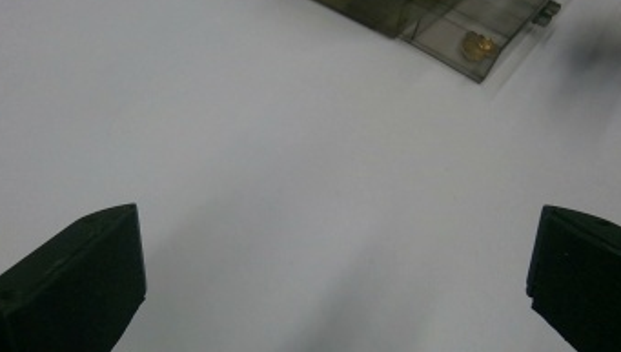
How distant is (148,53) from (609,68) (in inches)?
14.57

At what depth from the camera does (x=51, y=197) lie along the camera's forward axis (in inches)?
8.08

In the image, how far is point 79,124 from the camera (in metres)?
0.24

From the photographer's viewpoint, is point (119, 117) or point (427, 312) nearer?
point (427, 312)

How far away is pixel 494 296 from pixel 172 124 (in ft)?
0.68

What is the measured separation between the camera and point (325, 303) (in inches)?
7.37

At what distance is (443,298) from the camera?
196 millimetres

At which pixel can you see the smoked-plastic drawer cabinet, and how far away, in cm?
[425, 8], 34.1 cm

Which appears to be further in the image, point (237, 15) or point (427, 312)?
point (237, 15)

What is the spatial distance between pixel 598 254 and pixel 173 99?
0.801ft

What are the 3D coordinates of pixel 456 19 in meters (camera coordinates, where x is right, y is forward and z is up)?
(0.129, 0.357, 0.138)

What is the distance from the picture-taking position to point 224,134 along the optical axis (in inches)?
9.69

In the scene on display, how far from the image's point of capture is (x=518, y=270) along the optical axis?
0.21 meters

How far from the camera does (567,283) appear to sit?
0.08 m

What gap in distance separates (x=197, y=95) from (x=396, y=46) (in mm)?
164

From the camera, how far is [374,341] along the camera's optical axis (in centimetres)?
17.9

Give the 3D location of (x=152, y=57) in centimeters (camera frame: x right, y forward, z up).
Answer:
(-11.4, 28.4, 8.5)

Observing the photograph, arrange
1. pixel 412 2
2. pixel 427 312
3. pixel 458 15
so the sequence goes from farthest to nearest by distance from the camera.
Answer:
pixel 458 15 > pixel 412 2 > pixel 427 312
